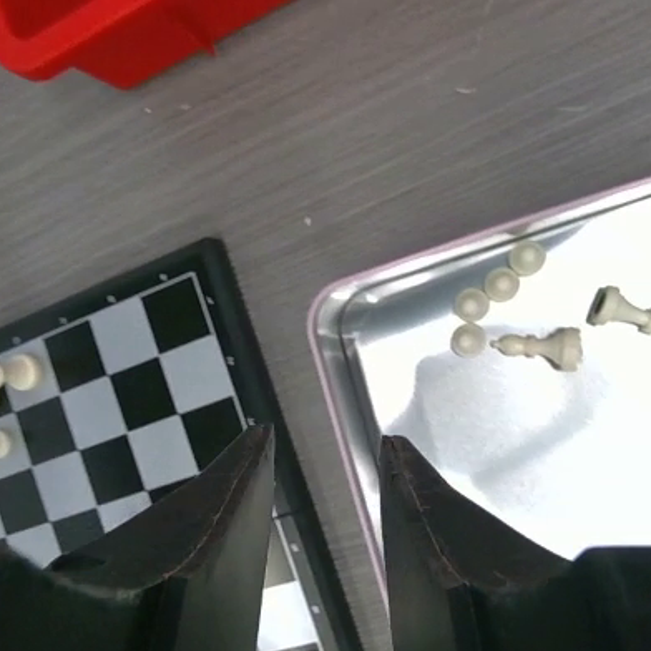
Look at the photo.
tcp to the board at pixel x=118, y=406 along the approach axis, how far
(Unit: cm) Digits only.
12.0
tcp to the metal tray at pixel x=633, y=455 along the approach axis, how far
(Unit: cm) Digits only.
7.4
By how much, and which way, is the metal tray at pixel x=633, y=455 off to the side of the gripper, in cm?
13.4 right
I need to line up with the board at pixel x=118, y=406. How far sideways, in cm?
11.1 left
